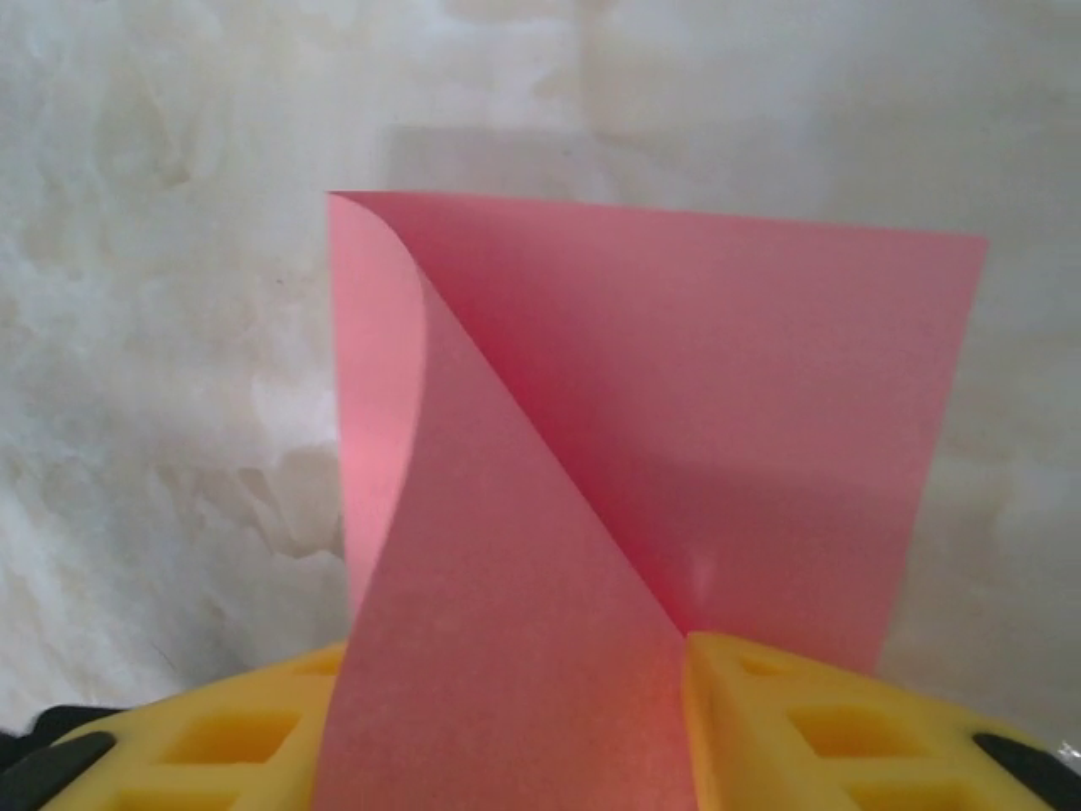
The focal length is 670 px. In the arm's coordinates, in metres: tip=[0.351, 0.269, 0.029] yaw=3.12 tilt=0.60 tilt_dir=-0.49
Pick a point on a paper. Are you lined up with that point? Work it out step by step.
Paper: at (632, 429)
Spot straight below the gripper: (545, 663)
Gap right in the picture ≈ 0.006 m
Gap up in the picture ≈ 0.031 m
Picture right, in the arm's axes = (cos(yaw), sin(yaw)) = (cos(3.12), sin(3.12)) = (-1.000, 0.022)
Picture up, in the arm's axes = (-sin(yaw), cos(yaw)) = (-0.022, -1.000)
Move = gap right * picture right + gap up * picture up = 0.006 * (-1.000, 0.022) + 0.031 * (-0.022, -1.000) = (-0.007, -0.031) m
Goal = tip + move = (0.351, 0.269) + (-0.007, -0.031) = (0.344, 0.238) m
Distance to move = sqrt((-0.007)^2 + (-0.031)^2) = 0.032 m
Lined up (within 0.02 m)? 0.032 >= 0.02, so no
